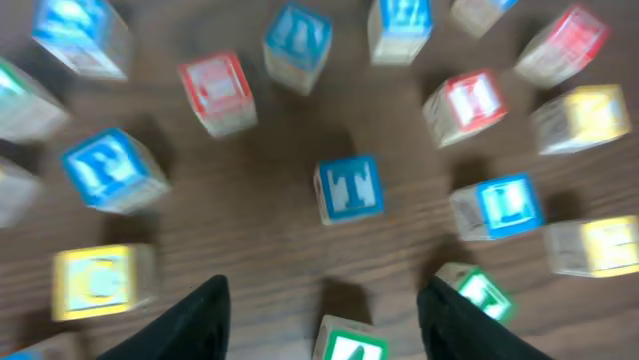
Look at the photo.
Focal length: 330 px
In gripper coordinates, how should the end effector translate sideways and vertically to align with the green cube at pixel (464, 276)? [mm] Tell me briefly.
You'd move 75 mm right and 47 mm down.

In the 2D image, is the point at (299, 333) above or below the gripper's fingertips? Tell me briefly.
In the 2D image, the point at (299, 333) is below the gripper's fingertips.

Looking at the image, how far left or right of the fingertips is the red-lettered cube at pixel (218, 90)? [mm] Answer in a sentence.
The side offset from the fingertips to the red-lettered cube at pixel (218, 90) works out to 54 mm left.

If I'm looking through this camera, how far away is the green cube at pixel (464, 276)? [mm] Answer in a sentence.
The photo places the green cube at pixel (464, 276) at a depth of 169 mm.

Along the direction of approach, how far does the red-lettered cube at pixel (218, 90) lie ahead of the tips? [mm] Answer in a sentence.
Depth-wise, along the approach, the red-lettered cube at pixel (218, 90) lies in front of the fingers by 103 mm.

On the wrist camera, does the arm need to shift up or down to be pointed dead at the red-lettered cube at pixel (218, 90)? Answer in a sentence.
From the wrist cam's viewpoint, getting the tool on the red-lettered cube at pixel (218, 90) means going up.

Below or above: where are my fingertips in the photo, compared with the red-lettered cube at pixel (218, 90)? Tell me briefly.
In the photo, the fingertips are below the red-lettered cube at pixel (218, 90).

